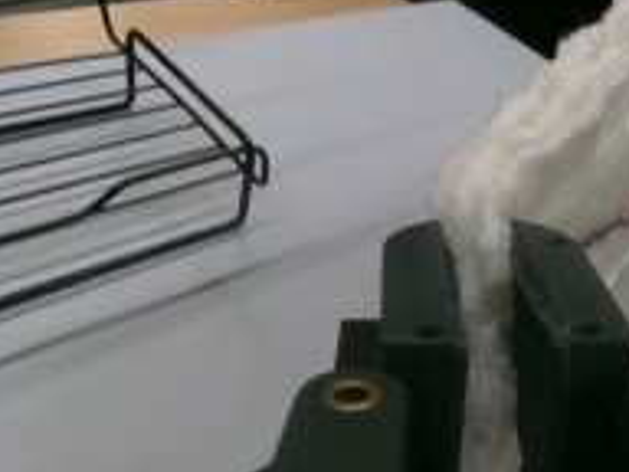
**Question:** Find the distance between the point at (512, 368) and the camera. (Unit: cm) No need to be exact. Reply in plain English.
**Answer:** From the viewpoint of this photo, the point at (512, 368) is 9 centimetres away.

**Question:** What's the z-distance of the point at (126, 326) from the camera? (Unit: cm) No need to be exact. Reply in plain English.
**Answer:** The camera sees the point at (126, 326) at a depth of 27 centimetres.

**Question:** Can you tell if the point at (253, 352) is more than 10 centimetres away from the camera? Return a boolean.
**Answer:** True

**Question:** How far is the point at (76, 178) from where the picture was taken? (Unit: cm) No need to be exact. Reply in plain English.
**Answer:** From the viewpoint of this photo, the point at (76, 178) is 33 centimetres away.

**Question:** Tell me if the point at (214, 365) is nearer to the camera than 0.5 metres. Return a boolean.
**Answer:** True

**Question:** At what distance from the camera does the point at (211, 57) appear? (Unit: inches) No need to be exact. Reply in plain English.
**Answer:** The point at (211, 57) lies at roughly 17 inches from the camera.

